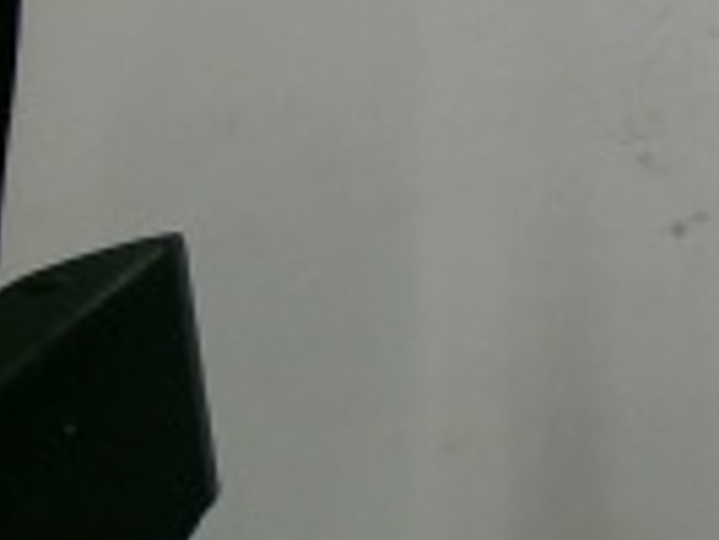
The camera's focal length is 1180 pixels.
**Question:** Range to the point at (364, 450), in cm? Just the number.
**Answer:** 20.6

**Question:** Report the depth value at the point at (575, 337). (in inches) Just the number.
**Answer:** 8.1

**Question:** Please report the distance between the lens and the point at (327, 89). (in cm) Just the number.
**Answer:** 23.0

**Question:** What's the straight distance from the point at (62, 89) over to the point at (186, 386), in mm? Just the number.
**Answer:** 155

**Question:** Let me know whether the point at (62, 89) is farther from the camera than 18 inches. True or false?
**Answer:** False

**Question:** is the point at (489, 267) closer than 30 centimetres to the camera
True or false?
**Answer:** True

